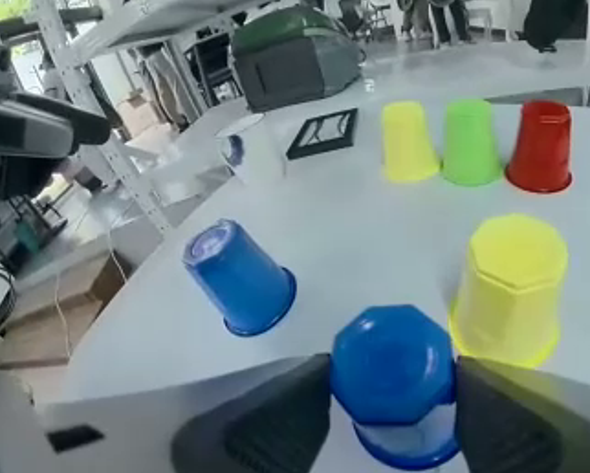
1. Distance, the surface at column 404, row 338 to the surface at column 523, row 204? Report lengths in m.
About 0.21 m.
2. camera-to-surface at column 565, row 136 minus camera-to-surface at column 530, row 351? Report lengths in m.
About 0.05 m.
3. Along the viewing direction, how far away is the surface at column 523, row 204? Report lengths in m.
About 0.20 m.
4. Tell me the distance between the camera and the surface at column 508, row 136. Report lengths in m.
About 0.28 m.
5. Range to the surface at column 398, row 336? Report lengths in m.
About 0.09 m.
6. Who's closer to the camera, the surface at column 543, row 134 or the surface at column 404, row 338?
The surface at column 404, row 338.
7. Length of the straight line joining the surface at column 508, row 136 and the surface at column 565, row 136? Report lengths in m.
About 0.13 m.
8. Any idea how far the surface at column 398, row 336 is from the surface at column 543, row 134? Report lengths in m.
About 0.23 m.
